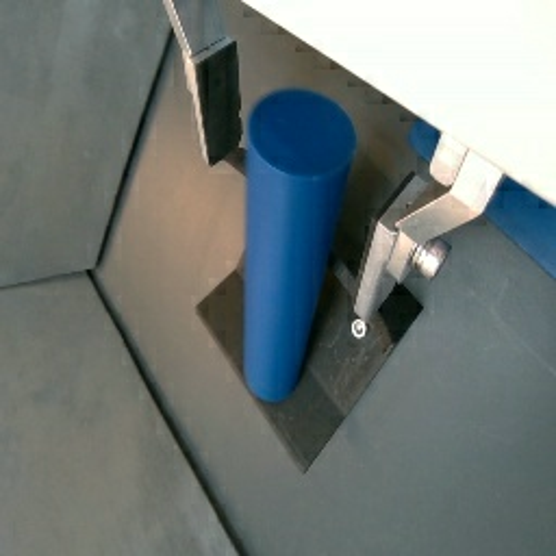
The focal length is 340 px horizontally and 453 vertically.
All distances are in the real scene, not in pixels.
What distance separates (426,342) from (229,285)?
0.477ft

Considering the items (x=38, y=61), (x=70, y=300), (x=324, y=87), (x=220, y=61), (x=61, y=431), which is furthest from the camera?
(x=70, y=300)

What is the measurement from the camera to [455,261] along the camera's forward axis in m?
0.20

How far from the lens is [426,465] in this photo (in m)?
0.21

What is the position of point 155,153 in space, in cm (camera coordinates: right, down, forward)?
(-11.2, -9.0, 32.5)

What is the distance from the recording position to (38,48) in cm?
29.4

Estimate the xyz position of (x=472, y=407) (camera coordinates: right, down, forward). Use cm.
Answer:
(11.7, 5.7, 19.7)

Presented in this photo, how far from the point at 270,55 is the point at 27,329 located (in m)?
0.34

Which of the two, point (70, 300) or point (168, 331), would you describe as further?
point (70, 300)

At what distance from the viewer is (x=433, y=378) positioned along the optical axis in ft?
0.68

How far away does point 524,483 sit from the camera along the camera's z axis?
18.6 centimetres

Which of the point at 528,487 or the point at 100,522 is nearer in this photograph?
the point at 528,487

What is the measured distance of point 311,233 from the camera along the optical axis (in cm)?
12.9

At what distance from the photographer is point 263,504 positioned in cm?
28.7

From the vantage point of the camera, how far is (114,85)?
309mm

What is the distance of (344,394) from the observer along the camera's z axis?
232 millimetres

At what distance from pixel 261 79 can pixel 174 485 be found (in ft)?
0.91

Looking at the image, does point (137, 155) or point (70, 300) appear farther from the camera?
point (70, 300)

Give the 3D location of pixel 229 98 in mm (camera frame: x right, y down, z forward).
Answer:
(-19, -60, 152)

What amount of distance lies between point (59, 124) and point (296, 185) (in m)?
0.31

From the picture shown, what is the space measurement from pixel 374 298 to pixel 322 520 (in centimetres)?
19.2

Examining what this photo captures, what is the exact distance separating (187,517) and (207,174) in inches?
9.09

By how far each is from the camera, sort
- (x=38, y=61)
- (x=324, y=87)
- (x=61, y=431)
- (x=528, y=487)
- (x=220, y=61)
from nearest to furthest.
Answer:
(x=220, y=61) → (x=528, y=487) → (x=324, y=87) → (x=38, y=61) → (x=61, y=431)
